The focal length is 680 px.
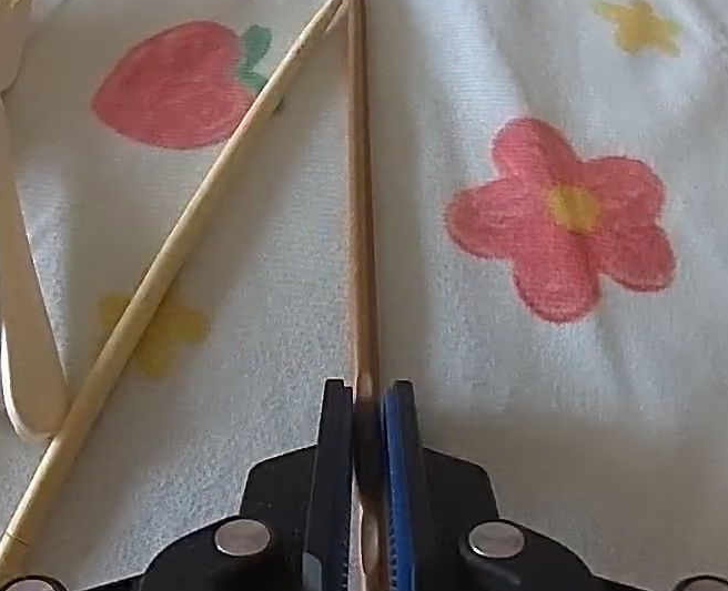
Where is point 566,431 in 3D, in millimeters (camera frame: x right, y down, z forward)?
(40, 28, 130)

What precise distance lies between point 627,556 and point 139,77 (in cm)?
16.8

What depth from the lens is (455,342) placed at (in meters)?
0.14

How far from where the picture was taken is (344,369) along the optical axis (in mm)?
137

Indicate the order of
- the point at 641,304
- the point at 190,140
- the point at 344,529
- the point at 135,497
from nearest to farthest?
the point at 344,529 < the point at 135,497 < the point at 641,304 < the point at 190,140

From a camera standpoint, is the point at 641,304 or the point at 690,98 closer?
the point at 641,304

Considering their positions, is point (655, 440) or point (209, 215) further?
point (209, 215)

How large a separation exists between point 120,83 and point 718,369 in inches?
6.65

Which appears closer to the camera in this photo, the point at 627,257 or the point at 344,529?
the point at 344,529

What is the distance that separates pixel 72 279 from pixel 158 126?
0.156ft

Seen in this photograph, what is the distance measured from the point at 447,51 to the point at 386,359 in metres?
0.09

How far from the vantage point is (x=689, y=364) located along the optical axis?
13.7cm

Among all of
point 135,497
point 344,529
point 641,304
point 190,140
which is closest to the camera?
point 344,529

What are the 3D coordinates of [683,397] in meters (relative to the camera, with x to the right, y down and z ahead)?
(0.067, 0.023, 0.133)

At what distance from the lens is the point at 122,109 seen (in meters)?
0.17

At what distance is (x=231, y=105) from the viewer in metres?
0.17

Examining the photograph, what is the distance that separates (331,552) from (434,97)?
0.13 metres

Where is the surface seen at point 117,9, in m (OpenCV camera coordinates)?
(-0.078, -0.089, 0.192)

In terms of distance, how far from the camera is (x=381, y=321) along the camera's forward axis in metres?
0.14

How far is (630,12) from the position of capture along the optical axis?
195 mm

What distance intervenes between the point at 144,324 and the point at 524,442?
0.08 metres

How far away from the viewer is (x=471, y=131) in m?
0.17

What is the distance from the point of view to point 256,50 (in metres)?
0.18
